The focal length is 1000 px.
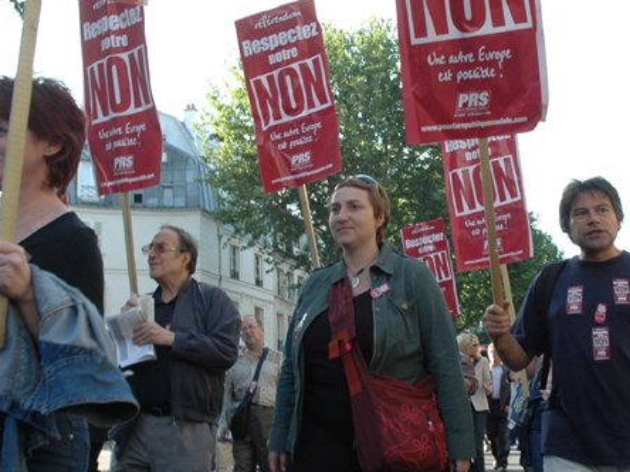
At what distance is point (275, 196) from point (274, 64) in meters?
30.7

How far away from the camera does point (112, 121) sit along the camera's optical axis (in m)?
7.27

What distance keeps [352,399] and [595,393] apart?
1075 millimetres

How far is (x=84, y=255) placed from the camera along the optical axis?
9.40 feet

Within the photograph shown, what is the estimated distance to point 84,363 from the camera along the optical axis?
2.57 metres

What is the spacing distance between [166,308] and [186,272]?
0.26 m

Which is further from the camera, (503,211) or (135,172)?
(503,211)

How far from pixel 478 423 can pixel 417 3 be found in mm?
9050

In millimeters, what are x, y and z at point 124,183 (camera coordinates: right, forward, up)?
(-1327, 7089, 366)

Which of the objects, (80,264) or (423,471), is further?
(423,471)

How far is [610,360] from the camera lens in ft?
13.2

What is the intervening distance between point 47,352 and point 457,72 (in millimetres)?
2583

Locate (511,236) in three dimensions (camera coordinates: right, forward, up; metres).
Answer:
(2.13, 10.74, 0.00)

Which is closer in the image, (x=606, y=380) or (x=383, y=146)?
(x=606, y=380)

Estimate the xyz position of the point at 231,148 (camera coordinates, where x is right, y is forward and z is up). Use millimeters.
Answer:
(-3236, 39576, 3450)

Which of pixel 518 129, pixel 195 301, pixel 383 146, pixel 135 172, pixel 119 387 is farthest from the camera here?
pixel 383 146

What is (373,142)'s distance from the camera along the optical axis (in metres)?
38.0

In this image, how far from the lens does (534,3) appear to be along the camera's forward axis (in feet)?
14.8

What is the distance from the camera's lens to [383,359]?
12.5ft

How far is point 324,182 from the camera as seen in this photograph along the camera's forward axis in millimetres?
38749

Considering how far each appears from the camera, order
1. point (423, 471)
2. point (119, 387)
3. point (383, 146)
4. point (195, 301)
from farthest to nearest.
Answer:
point (383, 146), point (195, 301), point (423, 471), point (119, 387)

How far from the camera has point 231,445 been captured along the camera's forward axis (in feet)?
33.2

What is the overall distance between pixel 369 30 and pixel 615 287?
120 ft
